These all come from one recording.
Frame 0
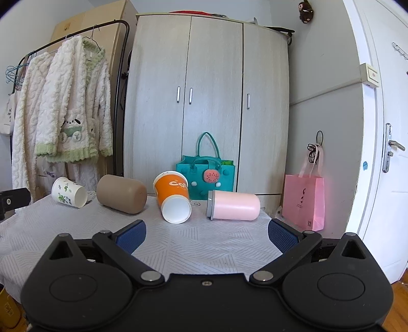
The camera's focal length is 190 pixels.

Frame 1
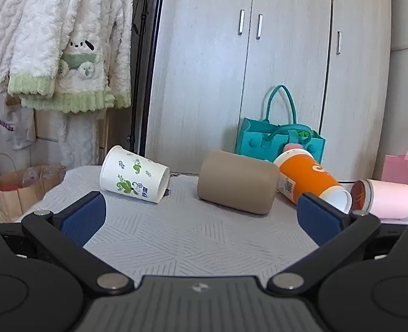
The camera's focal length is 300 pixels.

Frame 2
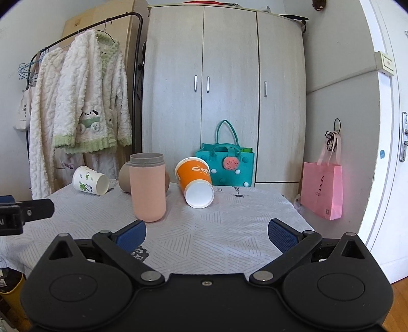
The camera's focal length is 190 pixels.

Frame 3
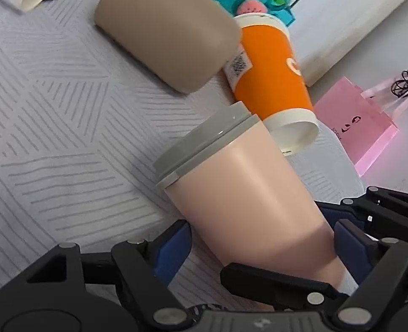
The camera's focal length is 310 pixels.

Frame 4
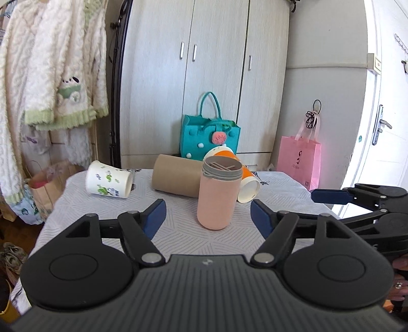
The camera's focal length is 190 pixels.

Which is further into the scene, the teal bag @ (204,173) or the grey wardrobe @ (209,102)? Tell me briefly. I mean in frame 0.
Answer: The farther one is the grey wardrobe.
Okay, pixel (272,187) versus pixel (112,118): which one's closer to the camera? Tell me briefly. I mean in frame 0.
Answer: Pixel (112,118) is the nearer one.
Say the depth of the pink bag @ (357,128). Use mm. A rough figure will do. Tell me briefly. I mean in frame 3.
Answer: About 894 mm from the camera.
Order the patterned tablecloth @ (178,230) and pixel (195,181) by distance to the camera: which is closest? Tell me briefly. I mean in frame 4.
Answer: It looks like the patterned tablecloth @ (178,230) is nearer.
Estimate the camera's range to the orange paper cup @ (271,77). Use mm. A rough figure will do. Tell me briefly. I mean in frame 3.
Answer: Roughly 263 mm from the viewpoint.
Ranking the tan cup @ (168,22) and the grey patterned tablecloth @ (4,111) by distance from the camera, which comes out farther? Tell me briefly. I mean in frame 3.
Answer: It would be the tan cup.
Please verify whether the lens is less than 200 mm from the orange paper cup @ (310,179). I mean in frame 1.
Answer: No
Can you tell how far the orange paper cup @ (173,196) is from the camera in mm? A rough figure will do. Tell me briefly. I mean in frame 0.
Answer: About 358 mm from the camera.
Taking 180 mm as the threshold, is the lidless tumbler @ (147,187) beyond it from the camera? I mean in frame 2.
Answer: Yes
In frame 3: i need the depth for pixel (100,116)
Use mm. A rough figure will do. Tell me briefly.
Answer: Somewhere near 182 mm.
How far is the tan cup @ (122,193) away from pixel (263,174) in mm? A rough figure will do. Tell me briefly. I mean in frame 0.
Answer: approx 1005 mm
